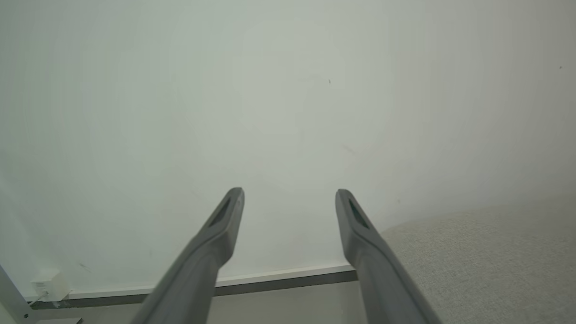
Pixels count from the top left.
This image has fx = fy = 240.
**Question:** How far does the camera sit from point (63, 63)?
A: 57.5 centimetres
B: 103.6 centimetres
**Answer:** A

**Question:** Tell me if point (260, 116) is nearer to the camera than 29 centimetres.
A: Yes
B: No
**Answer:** B

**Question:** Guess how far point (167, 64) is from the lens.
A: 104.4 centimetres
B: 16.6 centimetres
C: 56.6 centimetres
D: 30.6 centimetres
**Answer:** C

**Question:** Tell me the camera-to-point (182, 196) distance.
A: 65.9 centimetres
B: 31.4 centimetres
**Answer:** A

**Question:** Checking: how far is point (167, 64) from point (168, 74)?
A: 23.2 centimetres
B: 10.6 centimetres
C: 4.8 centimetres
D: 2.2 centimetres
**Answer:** D

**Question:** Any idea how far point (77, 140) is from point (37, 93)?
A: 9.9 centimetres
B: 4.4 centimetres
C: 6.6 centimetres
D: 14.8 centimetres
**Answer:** D

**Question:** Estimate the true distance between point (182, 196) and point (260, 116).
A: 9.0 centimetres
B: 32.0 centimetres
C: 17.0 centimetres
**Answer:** B

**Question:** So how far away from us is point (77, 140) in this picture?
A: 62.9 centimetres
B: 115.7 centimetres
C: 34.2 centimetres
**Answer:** A

